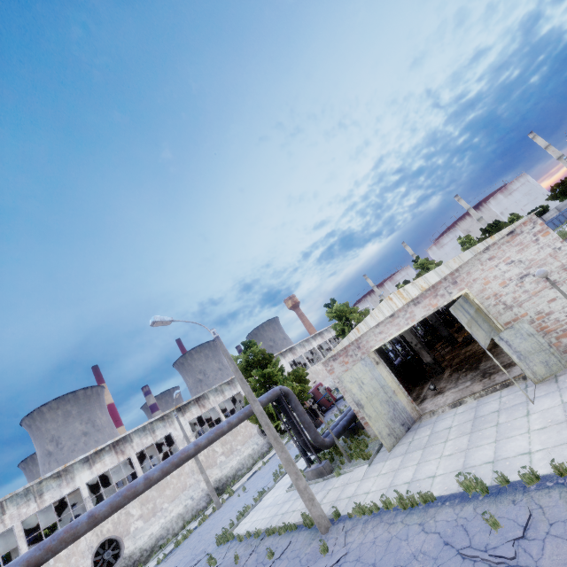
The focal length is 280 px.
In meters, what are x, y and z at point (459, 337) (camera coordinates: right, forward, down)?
(15.64, 25.22, 4.77)

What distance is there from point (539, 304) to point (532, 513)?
776 cm

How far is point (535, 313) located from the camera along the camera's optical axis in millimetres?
10969

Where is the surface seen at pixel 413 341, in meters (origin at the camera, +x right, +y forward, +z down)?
(8.88, 19.41, 3.97)

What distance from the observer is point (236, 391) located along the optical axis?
121 feet

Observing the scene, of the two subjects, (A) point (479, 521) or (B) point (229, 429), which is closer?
(A) point (479, 521)

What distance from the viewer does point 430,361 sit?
18906 millimetres

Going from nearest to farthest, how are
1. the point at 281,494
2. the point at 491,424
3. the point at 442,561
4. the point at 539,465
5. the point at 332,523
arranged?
the point at 442,561 < the point at 539,465 < the point at 491,424 < the point at 332,523 < the point at 281,494

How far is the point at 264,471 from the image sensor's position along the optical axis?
26.4 metres

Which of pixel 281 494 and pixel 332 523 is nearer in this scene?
pixel 332 523

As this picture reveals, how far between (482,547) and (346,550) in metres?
4.42

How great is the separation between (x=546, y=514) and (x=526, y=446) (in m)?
2.55

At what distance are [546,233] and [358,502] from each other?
12.3 meters

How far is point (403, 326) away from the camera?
14234 mm

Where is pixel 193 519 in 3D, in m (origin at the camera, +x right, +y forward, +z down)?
(-8.27, 26.06, 21.71)

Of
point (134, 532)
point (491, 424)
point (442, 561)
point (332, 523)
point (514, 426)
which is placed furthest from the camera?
point (134, 532)

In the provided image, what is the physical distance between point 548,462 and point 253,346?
15.9 m

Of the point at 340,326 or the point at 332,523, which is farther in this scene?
the point at 340,326

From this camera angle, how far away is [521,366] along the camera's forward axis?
10.4m

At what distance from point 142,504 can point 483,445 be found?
28.6 metres

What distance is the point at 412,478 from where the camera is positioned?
10.1m

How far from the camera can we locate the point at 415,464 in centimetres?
1080

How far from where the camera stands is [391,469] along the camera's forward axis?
11.7 metres
